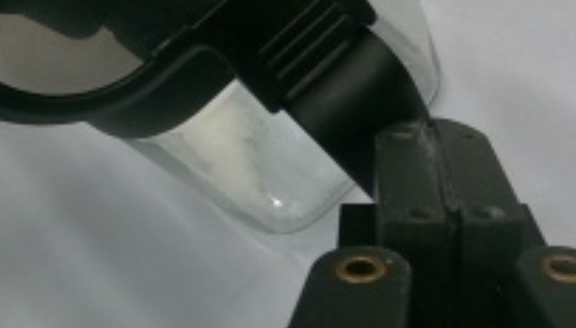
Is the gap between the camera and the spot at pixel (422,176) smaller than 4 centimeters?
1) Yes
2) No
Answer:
2)
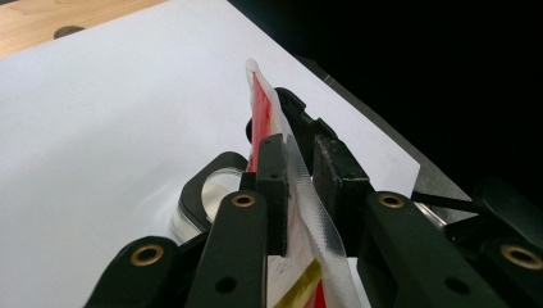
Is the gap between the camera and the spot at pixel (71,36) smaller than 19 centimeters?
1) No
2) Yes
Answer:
1)
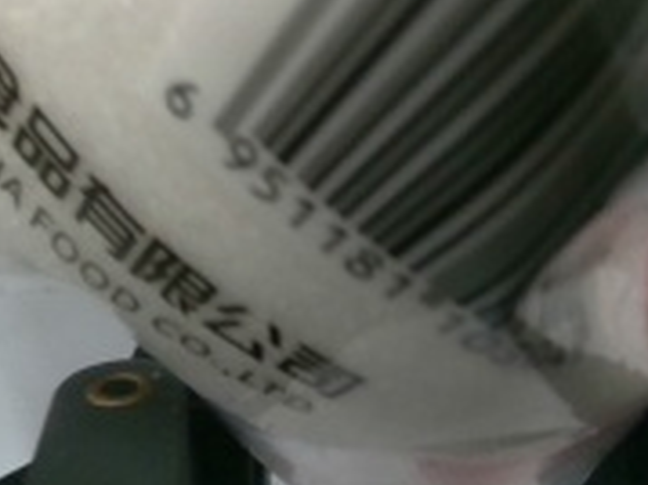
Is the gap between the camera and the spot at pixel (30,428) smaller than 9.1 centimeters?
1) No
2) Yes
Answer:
1)
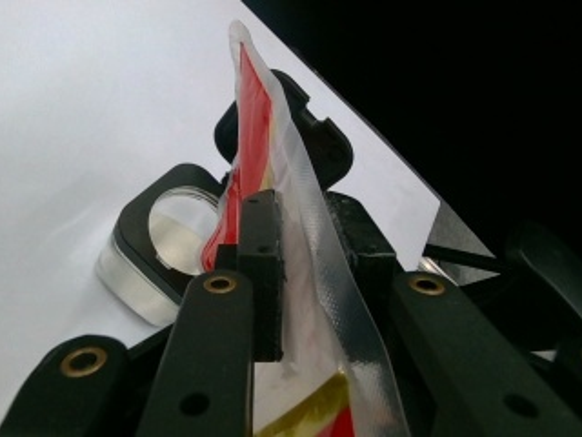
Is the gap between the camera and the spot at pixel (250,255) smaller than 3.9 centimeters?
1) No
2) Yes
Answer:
1)
